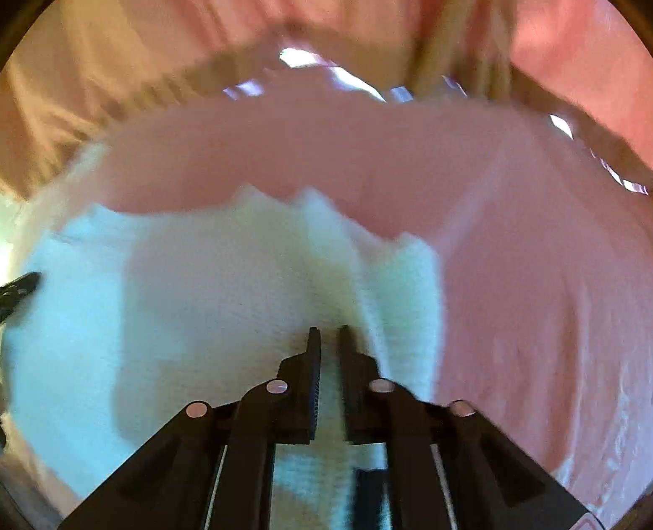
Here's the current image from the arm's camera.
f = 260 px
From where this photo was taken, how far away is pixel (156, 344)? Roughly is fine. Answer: 5 inches
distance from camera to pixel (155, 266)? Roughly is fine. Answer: 6 inches
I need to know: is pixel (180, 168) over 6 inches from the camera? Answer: yes
